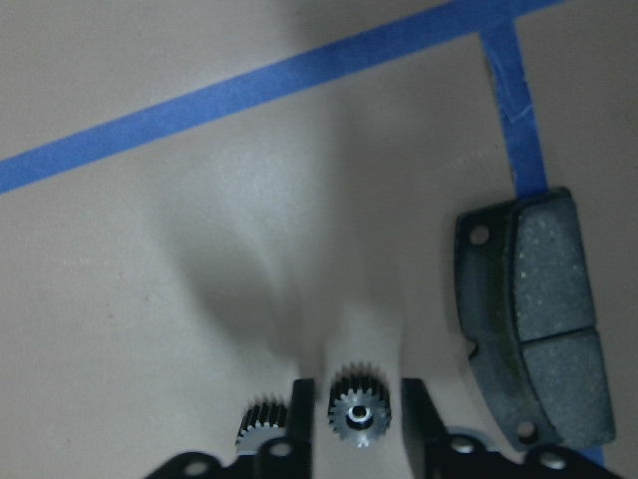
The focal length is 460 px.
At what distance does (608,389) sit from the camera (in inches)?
5.89

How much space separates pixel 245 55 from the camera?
0.459 feet

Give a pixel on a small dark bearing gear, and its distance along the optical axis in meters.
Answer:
(360, 409), 0.157 meters

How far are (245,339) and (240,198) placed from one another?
50mm

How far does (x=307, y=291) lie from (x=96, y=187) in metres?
0.08

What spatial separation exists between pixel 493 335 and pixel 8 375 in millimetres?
175

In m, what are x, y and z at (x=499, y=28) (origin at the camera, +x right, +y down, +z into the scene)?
(0.052, -0.062, 0.134)

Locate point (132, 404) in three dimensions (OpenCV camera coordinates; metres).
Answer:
(-0.070, 0.061, 0.171)

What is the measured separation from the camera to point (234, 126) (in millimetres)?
145

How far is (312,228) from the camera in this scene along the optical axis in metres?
0.15

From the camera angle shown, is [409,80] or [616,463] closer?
[409,80]

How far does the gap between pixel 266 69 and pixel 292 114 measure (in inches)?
0.60

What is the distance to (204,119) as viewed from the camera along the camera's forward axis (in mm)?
145

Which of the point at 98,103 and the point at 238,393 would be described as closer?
the point at 98,103

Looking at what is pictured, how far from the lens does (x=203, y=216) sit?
0.15 meters

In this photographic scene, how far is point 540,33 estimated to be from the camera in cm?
13.4

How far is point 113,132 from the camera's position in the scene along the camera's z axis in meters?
0.15
